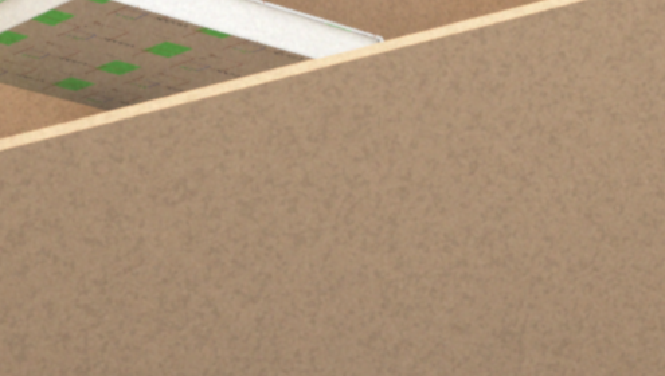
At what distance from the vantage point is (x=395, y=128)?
2.082 ft

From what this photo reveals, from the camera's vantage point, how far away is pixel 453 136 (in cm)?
64.6

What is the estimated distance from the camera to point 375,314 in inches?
25.56

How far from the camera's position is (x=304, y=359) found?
641mm

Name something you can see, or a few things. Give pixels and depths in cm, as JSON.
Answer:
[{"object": "book", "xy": [130, 35], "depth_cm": 85.8}]

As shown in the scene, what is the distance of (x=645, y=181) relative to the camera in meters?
0.688
